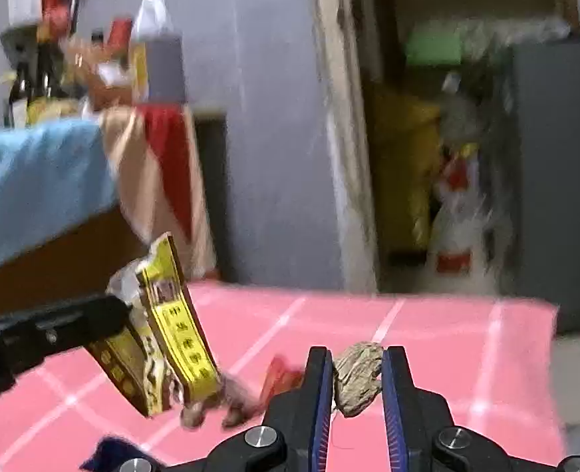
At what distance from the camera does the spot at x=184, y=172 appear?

around 64.4 cm

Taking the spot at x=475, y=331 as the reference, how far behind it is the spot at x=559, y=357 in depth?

around 61.0 cm

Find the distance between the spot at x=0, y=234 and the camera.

around 35.7 cm

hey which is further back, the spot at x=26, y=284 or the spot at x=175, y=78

the spot at x=175, y=78

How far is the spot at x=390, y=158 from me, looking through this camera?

around 155.9 cm

